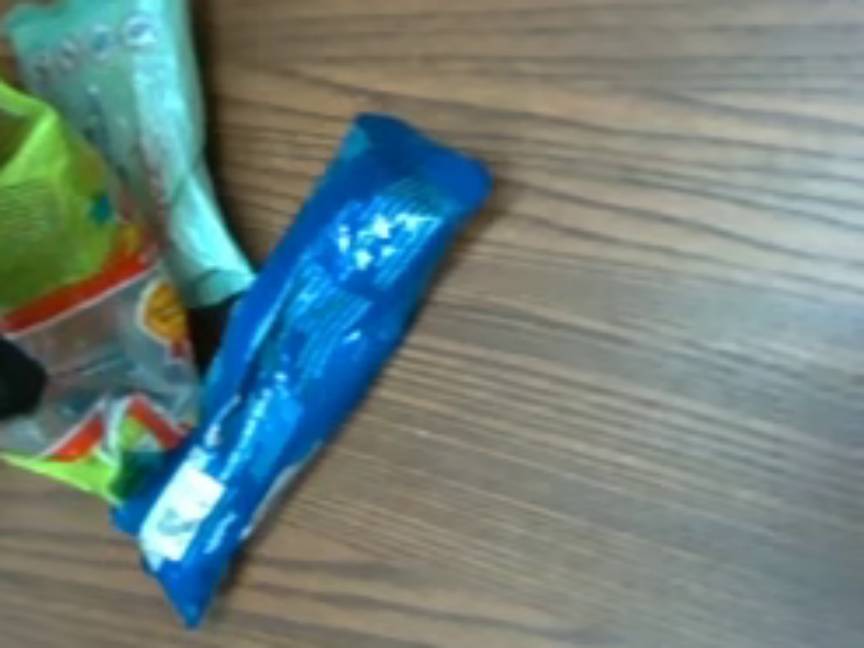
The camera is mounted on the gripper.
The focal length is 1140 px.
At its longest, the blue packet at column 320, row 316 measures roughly 6.8 in.
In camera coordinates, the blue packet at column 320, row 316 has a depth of 14.1 in.
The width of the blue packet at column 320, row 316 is 2.0 in.
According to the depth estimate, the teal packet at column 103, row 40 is 15.8 in from the camera.
